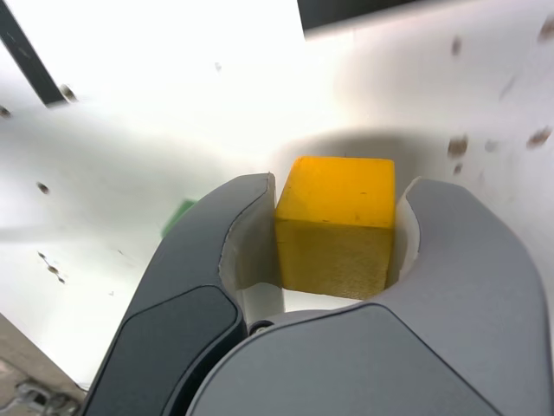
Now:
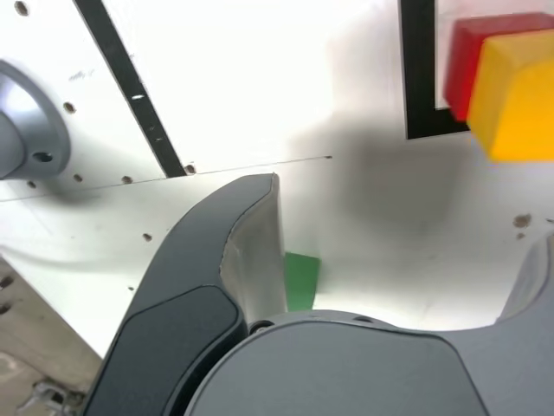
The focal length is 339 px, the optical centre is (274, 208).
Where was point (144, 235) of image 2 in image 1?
[38, 184]
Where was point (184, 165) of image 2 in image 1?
[61, 89]
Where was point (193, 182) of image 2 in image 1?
[76, 113]
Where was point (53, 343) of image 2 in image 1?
hidden
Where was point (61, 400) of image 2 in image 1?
[44, 402]
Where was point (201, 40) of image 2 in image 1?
out of view
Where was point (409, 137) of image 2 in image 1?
[304, 33]
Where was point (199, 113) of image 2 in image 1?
[60, 14]
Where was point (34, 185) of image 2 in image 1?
out of view
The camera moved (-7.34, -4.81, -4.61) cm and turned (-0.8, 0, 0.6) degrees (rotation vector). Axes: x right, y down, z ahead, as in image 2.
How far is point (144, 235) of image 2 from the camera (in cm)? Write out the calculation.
In image 1: (38, 184)
Lens distortion: small
Corrected for the turn = (38, 184) rotated by (0.8, 0, -0.6) degrees = (37, 182)
Disparity in x = 37 - 144 = -107 px
Pixels from centre = 37 - 274 = -237 px
Depth = (focal length * move right - pixels from centre * move ahead) / disparity = (339 * (-7.34) - (-237) * (-4.61)) / (-107) = (-2488.26 - 1092.57) / (-107) = -3580.83 / (-107) = 33.5 cm
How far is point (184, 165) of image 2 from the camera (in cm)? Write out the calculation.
In image 1: (61, 89)
Lens distortion: small
Corrected for the turn = (61, 89) rotated by (0.8, 0, -0.6) degrees = (59, 86)
Disparity in x = 59 - 184 = -125 px
Pixels from centre = 59 - 274 = -215 px
Depth = (focal length * move right - pixels from centre * move ahead) / disparity = (339 * (-7.34) - (-215) * (-4.61)) / (-125) = (-2488.26 - 991.15) / (-125) = -3479.41 / (-125) = 27.8 cm
